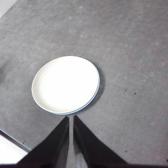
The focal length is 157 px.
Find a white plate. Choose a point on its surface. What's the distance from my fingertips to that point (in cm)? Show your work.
Where the fingertips would meet: at (71, 121), depth ≈ 12.3 cm
White plate: at (65, 84), depth ≈ 49.1 cm
Ahead = object depth - fingertip depth = 49.1 - 12.3 = 36.8 cm
Right of the fingertips ≈ -1.6 cm
Down from the fingertips ≈ -2.7 cm
Distance = √(ahead² + right² + down²) = √(36.8² + (-1.6)² + (-2.7)²) = 36.9 cm
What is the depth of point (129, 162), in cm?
34.3
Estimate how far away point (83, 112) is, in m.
0.43
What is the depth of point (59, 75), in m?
0.52
